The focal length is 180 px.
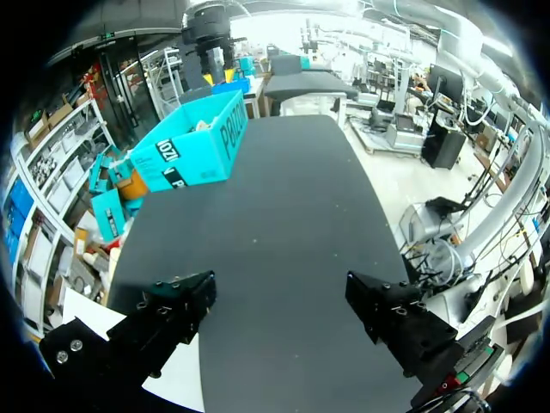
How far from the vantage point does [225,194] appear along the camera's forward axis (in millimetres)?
440

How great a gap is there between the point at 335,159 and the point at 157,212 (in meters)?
0.528

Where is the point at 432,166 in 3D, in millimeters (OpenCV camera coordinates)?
(1788, -528, 1521)

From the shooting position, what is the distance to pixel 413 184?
1.399 m

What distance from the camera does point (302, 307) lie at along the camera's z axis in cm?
26.2

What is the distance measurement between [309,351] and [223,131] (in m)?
0.518

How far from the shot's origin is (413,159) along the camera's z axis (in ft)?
5.385

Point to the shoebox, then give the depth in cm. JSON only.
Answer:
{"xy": [190, 145], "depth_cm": 37.6}

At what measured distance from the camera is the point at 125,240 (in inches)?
14.76

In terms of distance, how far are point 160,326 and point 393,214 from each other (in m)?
1.481

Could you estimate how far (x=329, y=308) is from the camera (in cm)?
25.5

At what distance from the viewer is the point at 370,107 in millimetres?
2492

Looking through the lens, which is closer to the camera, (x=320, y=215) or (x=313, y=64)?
(x=320, y=215)

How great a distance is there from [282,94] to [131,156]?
110.3 cm

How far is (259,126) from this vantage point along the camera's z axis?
672mm

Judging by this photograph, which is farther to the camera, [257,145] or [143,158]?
[257,145]

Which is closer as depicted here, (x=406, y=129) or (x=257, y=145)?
(x=257, y=145)

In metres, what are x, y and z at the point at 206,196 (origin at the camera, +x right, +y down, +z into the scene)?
(-0.189, -0.039, 0.442)
